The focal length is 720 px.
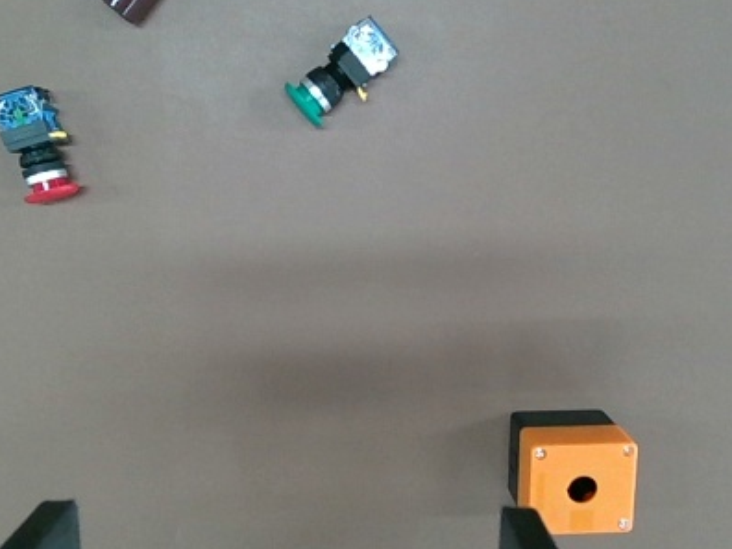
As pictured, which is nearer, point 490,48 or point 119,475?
point 490,48

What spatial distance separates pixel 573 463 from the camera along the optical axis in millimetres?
525

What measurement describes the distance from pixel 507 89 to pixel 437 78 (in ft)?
0.172

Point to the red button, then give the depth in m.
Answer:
[34,146], 0.493 m

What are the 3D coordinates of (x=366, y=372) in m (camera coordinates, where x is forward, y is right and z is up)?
(0.565, 0.000, -0.077)

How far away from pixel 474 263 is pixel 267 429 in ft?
0.687

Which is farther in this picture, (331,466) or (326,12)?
(331,466)

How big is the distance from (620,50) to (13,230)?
469mm

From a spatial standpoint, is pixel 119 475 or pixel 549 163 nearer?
pixel 549 163

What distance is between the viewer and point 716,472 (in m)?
0.597

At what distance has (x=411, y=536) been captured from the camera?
23.47 inches

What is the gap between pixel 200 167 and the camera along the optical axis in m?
0.525

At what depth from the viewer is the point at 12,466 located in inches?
22.30

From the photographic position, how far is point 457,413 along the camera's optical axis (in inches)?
22.66

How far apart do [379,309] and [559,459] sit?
0.559ft

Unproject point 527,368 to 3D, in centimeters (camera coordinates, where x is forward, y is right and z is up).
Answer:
(57.0, 12.7, -7.4)

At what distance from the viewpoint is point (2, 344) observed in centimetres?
54.6

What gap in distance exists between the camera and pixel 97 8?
19.63 inches
